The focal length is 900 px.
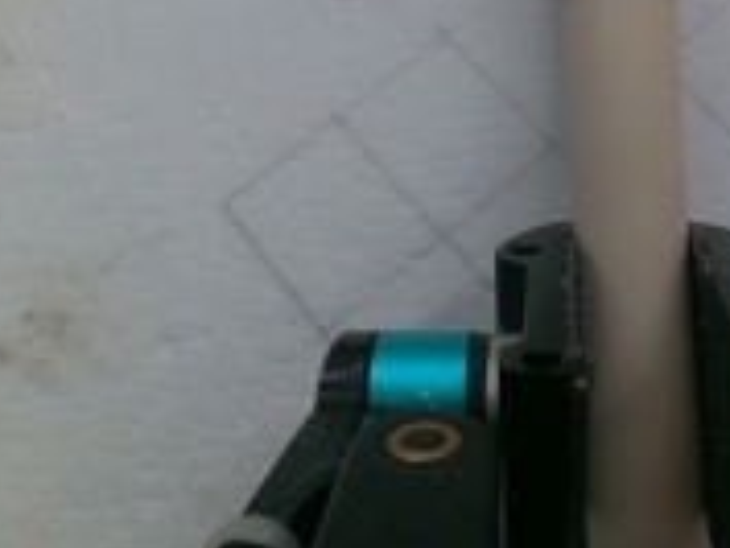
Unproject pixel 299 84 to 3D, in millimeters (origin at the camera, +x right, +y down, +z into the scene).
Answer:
(-9, -27, 130)

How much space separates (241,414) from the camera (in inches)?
4.53

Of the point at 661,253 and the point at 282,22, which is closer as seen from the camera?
the point at 661,253

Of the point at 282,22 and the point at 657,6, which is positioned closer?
the point at 657,6

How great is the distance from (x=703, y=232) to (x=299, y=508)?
0.168ft

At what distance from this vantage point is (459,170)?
12.0 centimetres

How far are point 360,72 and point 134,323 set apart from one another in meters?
0.045

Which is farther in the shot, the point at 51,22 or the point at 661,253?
the point at 51,22

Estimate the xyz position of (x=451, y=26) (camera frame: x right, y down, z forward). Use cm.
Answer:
(1.3, -3.6, 12.8)

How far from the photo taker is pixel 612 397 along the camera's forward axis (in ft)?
0.293

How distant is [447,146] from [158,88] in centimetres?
4.3

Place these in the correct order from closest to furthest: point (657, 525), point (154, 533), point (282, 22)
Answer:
point (657, 525) → point (154, 533) → point (282, 22)

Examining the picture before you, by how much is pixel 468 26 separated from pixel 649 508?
0.074 m

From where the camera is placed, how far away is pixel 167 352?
120 millimetres

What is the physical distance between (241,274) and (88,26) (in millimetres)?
48

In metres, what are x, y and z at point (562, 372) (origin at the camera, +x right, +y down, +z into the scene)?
(0.016, 0.008, 0.073)

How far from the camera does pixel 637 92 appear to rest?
97 mm

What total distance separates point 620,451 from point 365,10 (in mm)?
76

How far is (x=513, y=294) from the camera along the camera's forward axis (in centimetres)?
9.0

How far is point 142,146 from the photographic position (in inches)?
5.18

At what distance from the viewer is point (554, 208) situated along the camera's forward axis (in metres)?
0.103

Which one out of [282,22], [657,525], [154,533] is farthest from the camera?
[282,22]

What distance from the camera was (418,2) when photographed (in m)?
0.131
